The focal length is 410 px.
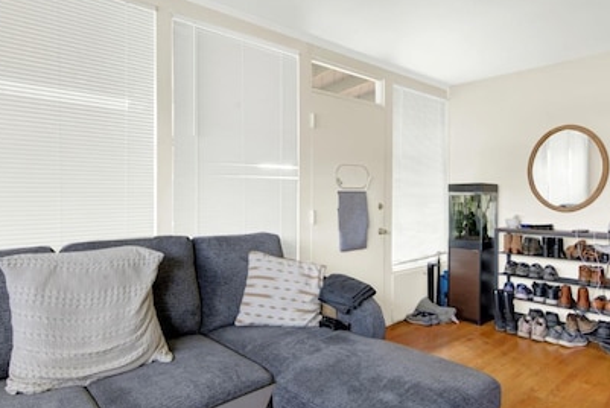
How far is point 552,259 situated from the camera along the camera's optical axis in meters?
3.72

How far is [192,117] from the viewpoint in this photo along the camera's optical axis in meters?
2.50

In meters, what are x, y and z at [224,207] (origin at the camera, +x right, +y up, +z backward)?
(-0.53, -0.03, -2.65)

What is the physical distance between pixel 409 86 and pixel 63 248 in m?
3.34

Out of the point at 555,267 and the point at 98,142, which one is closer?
the point at 98,142

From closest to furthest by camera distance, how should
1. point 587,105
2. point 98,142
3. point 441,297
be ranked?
1. point 98,142
2. point 587,105
3. point 441,297

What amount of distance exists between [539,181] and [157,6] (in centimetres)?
356

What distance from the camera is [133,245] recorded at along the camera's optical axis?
201cm

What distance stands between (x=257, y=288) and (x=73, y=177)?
115 cm

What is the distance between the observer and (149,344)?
1723mm

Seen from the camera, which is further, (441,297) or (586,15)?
(441,297)

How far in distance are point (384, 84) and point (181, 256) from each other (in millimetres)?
2521

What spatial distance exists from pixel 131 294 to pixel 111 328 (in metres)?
0.15

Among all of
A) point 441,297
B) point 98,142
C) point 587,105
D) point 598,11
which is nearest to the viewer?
point 98,142

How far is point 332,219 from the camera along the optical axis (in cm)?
331

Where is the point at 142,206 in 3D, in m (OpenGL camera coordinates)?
(-0.94, -0.01, -2.31)

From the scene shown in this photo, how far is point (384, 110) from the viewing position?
375 cm

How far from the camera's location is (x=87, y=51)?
2126 mm

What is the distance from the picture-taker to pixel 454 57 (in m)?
3.57

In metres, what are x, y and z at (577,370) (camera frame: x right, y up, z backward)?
(1.90, -1.17, -2.90)

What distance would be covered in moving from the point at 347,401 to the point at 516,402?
1525mm

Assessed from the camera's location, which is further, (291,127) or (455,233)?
(455,233)

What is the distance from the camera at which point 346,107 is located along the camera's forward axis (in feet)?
11.2
